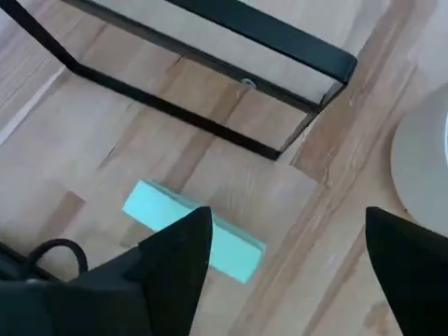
- How far laterally do the gripper fingers have to travel to be aligned with the mint-green block @ 234,252? (in cm) Answer in a sentence.
- Compared with the fingertips, the mint-green block @ 234,252 sits off to the side by 3.0 centimeters left.
- how much further forward from the gripper tips to the mint-green block @ 234,252
(in cm) Answer in a sentence.
- The approach depth from the fingertips to the mint-green block @ 234,252 is about 8.7 centimeters.
